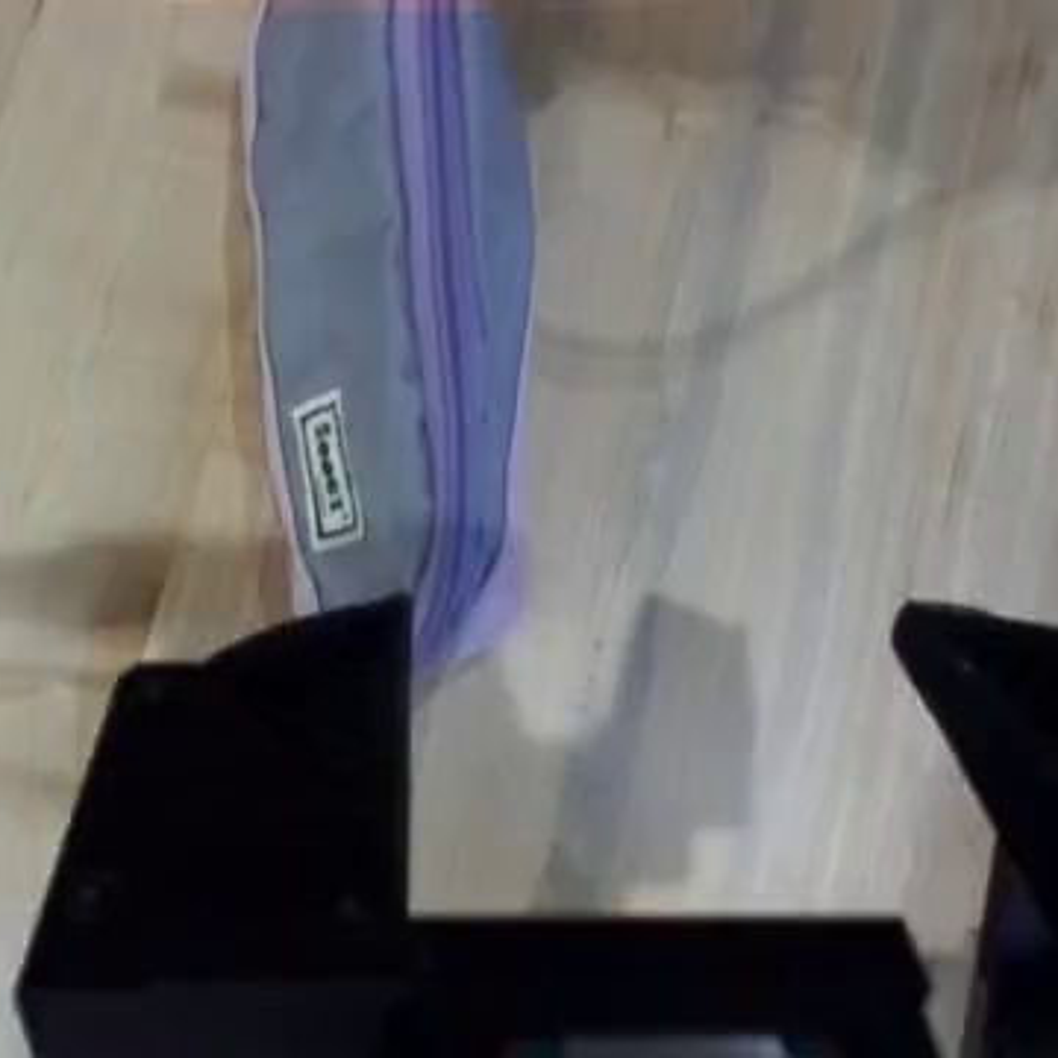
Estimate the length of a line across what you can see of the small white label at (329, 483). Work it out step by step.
True size ≈ 4.1 cm
Opposite edges: (317, 396), (338, 545)
Size in pixels = √((338 - 317)² + (545 - 396)²) = 150 px
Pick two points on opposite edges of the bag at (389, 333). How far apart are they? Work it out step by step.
True size ≈ 7.7 cm
Opposite edges: (262, 341), (526, 325)
Size in pixels = √((526 - 262)² + (341 - 325)²) = 264 px
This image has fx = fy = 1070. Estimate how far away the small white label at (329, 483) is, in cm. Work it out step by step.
Distance from the camera = focal length · true size / size in pixels = 1070 · 4.1 / 150 = 29.2 cm
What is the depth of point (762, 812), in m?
0.35
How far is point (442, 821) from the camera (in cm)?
33.6
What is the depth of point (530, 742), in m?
0.34
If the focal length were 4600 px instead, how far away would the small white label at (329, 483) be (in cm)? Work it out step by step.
Distance from the camera = focal length · true size / size in pixels = 4600 · 4.1 / 150 = 125.7 cm
